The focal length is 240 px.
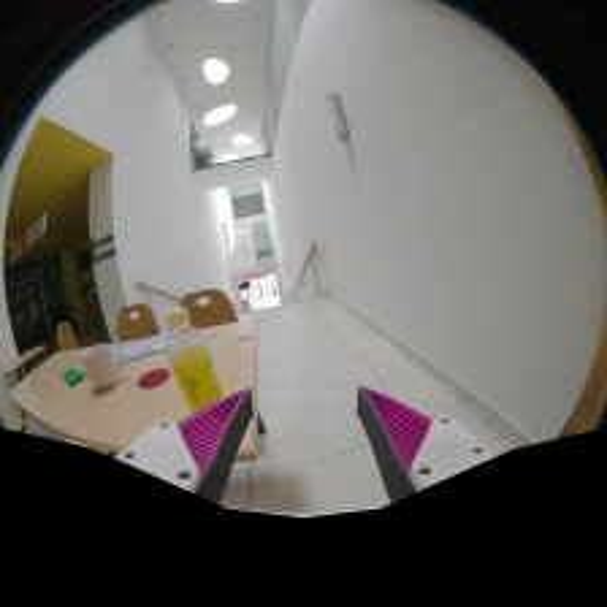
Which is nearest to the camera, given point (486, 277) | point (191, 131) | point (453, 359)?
point (486, 277)

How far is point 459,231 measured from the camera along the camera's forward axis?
1083mm

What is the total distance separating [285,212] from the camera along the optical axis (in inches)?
225.64

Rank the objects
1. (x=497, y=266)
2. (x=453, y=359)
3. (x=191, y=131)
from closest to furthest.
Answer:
(x=497, y=266)
(x=453, y=359)
(x=191, y=131)

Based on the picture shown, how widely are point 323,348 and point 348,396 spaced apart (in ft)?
2.81

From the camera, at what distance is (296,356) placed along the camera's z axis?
231.8 cm

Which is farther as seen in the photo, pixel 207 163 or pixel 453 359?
pixel 207 163

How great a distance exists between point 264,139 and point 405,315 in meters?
6.76

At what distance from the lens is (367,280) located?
2.49 meters

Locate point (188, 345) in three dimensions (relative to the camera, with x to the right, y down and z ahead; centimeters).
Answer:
(-15.5, 5.8, 28.9)

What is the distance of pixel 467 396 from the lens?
3.846 feet

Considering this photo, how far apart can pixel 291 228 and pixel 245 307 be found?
2.27m

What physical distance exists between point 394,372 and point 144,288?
4.27 metres

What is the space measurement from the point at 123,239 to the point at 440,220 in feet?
14.53

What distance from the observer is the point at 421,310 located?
1.64m

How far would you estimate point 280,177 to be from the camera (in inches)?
217.64

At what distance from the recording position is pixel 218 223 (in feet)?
21.50

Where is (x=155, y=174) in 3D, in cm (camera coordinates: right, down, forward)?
(-328.6, -283.9, 389.8)

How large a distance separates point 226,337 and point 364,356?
160.6 cm

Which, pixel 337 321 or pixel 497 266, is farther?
pixel 337 321

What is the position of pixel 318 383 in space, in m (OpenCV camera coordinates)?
(0.114, 0.628, 1.773)

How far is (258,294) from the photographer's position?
5.96 m

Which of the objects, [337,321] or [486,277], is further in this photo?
[337,321]
